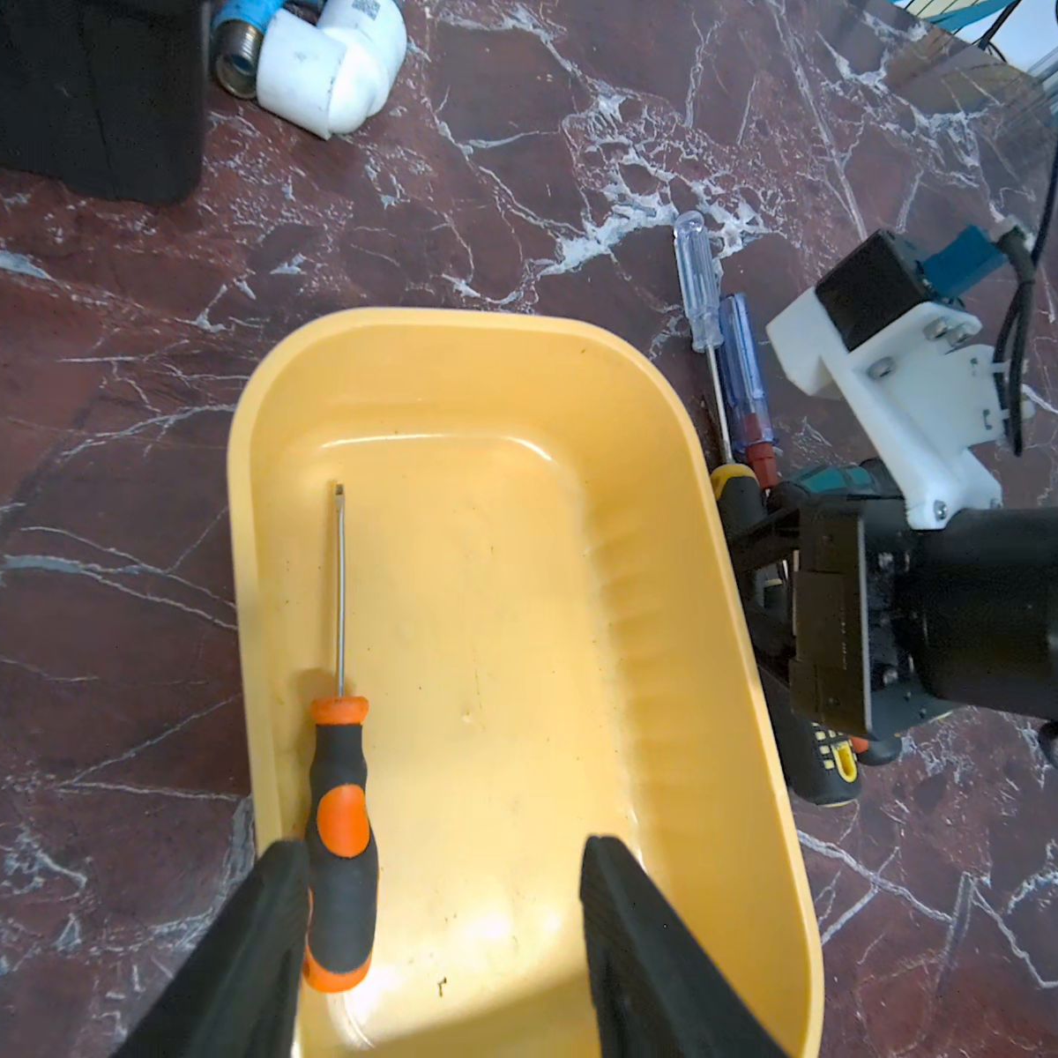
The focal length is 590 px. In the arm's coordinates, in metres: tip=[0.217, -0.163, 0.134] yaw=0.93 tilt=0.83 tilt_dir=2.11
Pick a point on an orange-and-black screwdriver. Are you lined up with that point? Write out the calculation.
Orange-and-black screwdriver: pixel (341, 825)
Spot straight below the gripper: (316, 785)
Error right in the picture ≈ 0.008 m
Error up in the picture ≈ -0.010 m
Picture right, in the arm's axes = (cos(yaw), sin(yaw)) = (cos(0.93), sin(0.93)) = (0.598, 0.802)
Picture up, in the arm's axes = (-sin(yaw), cos(yaw)) = (-0.802, 0.598)
Move = error right × picture right + error up × picture up = 0.008 × (0.598, 0.802) + (-0.010) × (-0.802, 0.598) = (0.013, 0.000) m
New position = tip + move = (0.217, -0.163) + (0.013, 0.000) = (0.230, -0.163) m
Length of the move = √(0.013² + 0.000²) = 0.013 m
Lined up (within 0.02 m)? 0.013 < 0.02, so yes
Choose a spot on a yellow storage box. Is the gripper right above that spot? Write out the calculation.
Yellow storage box: pixel (513, 642)
Spot straight below the gripper: (316, 785)
Error right in the picture ≈ 0.080 m
Error up in the picture ≈ 0.046 m
Picture right, in the arm's axes = (cos(yaw), sin(yaw)) = (cos(0.93), sin(0.93)) = (0.598, 0.802)
Picture up, in the arm's axes = (-sin(yaw), cos(yaw)) = (-0.802, 0.598)
Move = error right × picture right + error up × picture up = 0.080 × (0.598, 0.802) + 0.046 × (-0.802, 0.598) = (0.011, 0.092) m
New position = tip + move = (0.217, -0.163) + (0.011, 0.092) = (0.228, -0.071) m
Length of the move = √(0.011² + 0.092²) = 0.093 m
Lined up (within 0.02 m)? 0.093 ≥ 0.02, so no
